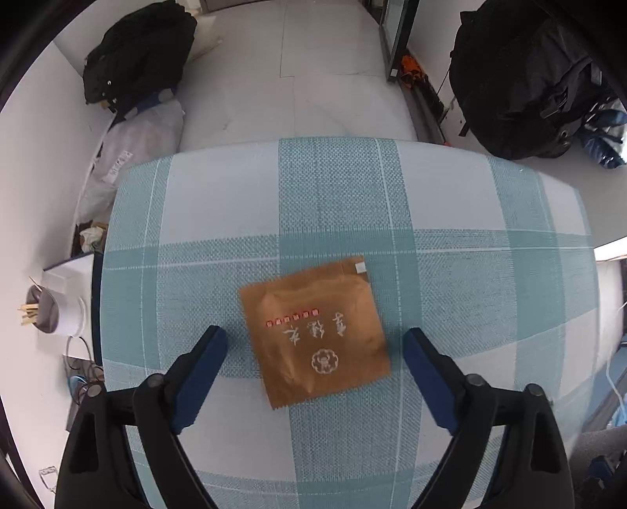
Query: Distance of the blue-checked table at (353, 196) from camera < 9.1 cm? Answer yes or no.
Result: No.
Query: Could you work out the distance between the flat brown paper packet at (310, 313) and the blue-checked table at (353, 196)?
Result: roughly 6.6 cm
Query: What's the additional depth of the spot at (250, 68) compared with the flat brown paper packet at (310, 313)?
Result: 59.8 cm behind.
